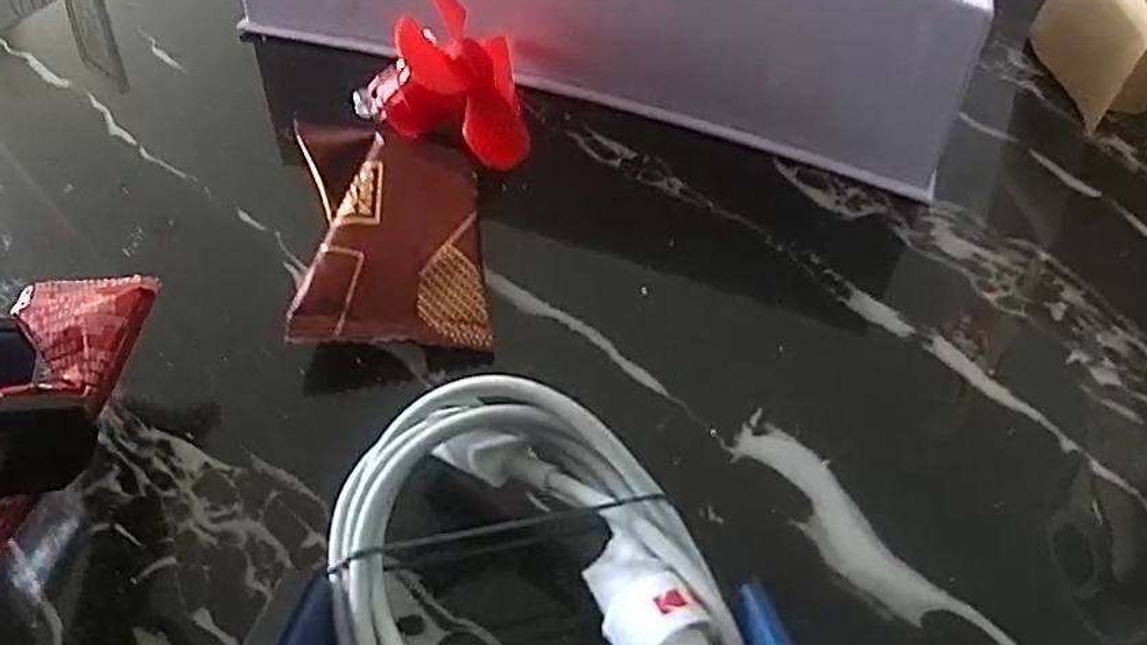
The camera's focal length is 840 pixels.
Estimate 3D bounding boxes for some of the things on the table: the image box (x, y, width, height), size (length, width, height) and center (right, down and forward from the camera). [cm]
- brown snack packet: [286, 125, 208, 227], [5.3, 4.1, 2.0], [-4.0, -2.0, 18.0] cm

